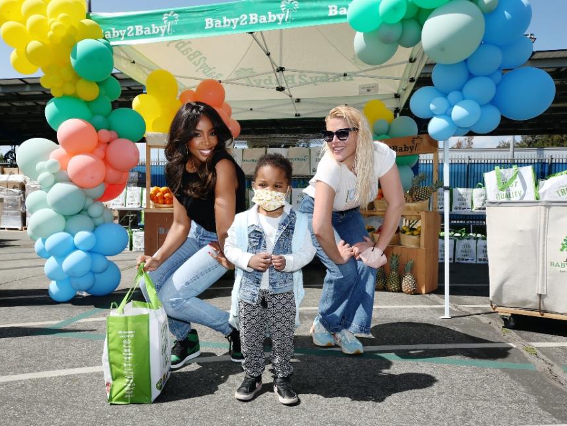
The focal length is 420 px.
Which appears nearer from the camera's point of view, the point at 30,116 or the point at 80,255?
the point at 80,255

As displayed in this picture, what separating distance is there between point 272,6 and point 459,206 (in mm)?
7813

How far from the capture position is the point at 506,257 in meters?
4.01

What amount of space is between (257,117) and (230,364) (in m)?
8.00

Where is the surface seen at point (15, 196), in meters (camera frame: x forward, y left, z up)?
(15.85, 10.16, 0.64)

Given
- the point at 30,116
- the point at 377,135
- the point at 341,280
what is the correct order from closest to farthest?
1. the point at 341,280
2. the point at 377,135
3. the point at 30,116

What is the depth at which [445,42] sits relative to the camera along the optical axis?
3896 millimetres

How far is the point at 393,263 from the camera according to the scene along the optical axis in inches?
237

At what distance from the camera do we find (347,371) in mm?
3047

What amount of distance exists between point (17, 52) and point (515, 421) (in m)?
6.30

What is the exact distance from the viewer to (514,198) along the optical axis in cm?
452

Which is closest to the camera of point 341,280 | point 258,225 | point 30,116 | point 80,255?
point 258,225

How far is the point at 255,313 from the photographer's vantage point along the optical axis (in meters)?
2.59

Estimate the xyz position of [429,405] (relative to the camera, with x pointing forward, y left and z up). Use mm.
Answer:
(2518, -881, -1161)

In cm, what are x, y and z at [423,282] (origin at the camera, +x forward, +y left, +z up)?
(582, -196, -97)

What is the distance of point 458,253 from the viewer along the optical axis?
9.25 m

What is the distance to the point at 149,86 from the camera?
6.67m

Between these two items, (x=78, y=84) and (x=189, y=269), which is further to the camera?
(x=78, y=84)

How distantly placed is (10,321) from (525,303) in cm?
520

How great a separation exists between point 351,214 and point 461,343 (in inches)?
60.6

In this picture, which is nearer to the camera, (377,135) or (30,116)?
(377,135)

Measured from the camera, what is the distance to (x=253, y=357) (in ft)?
8.61

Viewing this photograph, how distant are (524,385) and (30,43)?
6017mm
